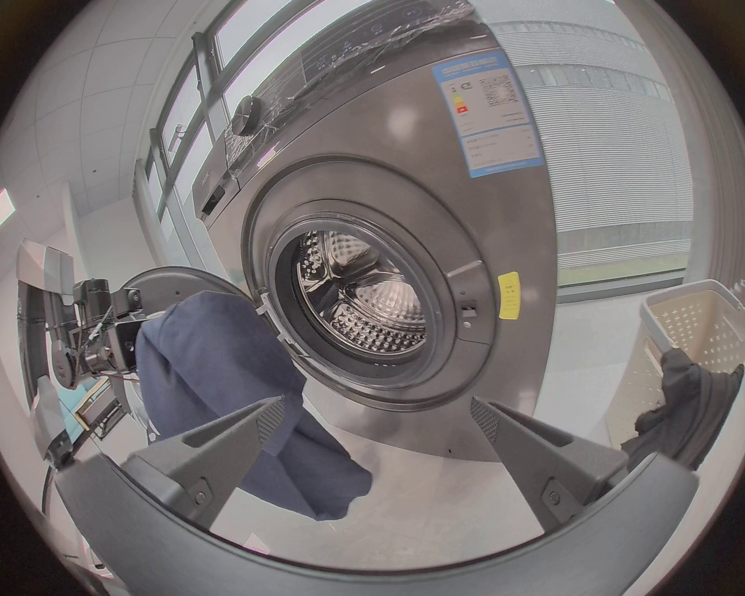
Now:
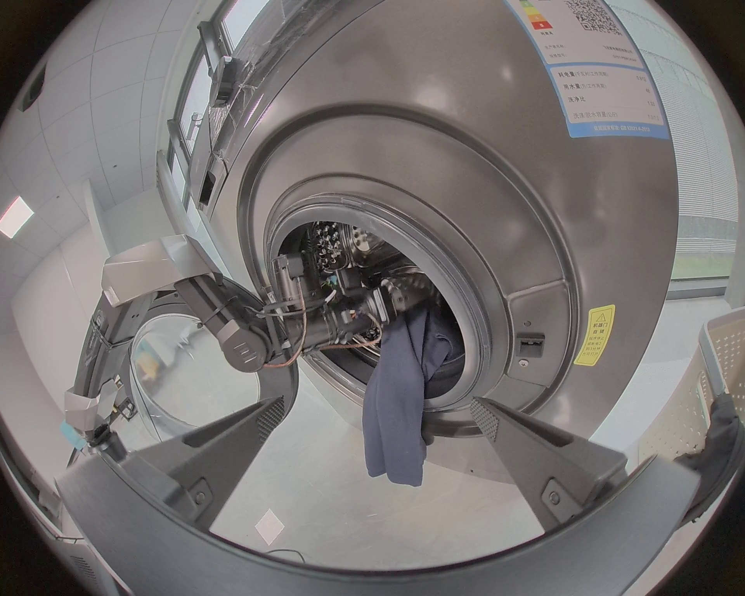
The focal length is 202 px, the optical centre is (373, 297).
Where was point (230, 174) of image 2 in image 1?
[241, 191]
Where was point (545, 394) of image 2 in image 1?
[490, 351]
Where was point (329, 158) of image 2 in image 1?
[328, 188]
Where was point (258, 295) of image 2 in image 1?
[251, 296]
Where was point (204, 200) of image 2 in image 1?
[206, 210]
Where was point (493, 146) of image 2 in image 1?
[428, 185]
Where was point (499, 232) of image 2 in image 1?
[435, 234]
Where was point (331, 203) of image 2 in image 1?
[328, 218]
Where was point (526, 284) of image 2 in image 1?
[456, 265]
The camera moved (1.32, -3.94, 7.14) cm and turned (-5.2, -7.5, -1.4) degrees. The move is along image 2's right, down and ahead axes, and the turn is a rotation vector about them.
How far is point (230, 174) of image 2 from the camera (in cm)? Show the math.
Same point in image 1: (241, 191)
Lens distortion: too large to triangulate
Depth by eye ≈ 20.0 cm
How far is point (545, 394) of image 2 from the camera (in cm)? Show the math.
Same point in image 1: (490, 351)
Lens distortion: too large to triangulate
Depth by eye ≈ 13.9 cm
